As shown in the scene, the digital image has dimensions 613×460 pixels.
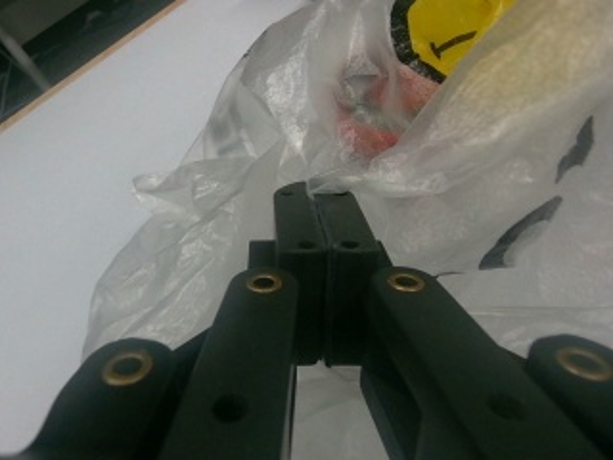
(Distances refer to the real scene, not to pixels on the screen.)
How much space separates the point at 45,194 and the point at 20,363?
5.05 inches

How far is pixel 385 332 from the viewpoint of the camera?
69mm

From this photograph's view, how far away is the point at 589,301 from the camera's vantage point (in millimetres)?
183

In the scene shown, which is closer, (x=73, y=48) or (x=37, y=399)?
(x=37, y=399)

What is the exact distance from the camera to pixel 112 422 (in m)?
0.049

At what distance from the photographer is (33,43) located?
145.1 cm

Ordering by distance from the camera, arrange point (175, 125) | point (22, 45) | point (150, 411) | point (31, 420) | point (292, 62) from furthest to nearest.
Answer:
point (22, 45), point (175, 125), point (31, 420), point (292, 62), point (150, 411)

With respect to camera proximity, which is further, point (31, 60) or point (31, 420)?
point (31, 60)

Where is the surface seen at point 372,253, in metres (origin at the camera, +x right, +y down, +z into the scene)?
(0.013, 0.005, 0.083)

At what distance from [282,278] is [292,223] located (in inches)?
0.81

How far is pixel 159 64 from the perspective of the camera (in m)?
0.363

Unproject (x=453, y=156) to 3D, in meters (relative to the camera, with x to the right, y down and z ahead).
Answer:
(0.044, -0.022, 0.129)

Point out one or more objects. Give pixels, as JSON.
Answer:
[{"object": "film", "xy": [259, 140]}, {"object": "yellow label", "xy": [441, 25]}]

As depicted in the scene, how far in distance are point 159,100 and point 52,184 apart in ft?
0.347

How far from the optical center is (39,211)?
0.284m

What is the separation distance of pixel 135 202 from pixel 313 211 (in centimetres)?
20.7

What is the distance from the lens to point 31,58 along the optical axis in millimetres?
1476

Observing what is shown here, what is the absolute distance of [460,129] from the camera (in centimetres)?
13.0
